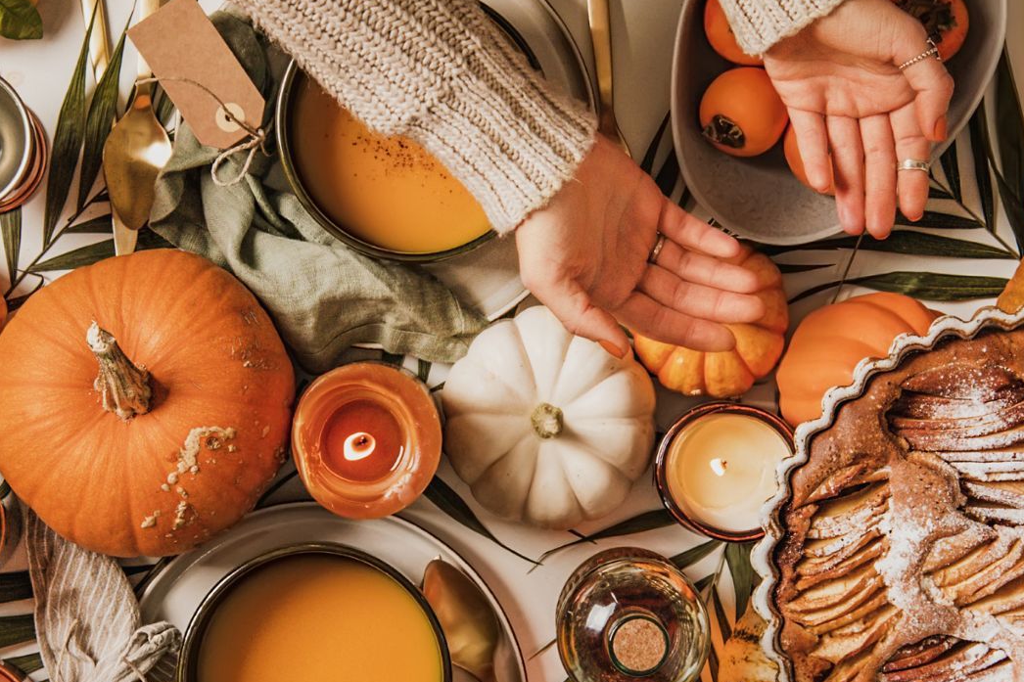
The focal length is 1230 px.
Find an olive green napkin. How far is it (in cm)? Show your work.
Location: (301, 250)
Endpoints: (179, 136), (456, 358)
Size in the image = sqrt((456 - 179)^2 + (358 - 136)^2) = 355 px
Physical size ≈ 21.7 cm
Depth = focal length * physical size / size in the image = 1230 * 21.7 / 355 = 75.2 cm
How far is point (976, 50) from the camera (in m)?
0.698
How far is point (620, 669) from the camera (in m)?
0.724
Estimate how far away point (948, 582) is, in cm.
58.9
